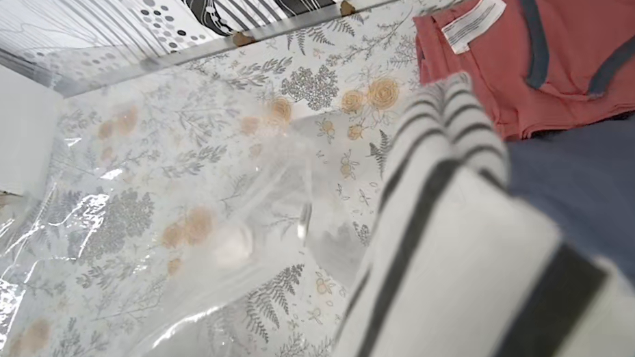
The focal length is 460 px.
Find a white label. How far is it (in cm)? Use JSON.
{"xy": [473, 24], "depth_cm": 52.7}
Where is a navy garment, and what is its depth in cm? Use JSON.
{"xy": [614, 178], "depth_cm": 42.5}
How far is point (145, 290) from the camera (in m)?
0.602
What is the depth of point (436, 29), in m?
0.539
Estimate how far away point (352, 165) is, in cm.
55.2
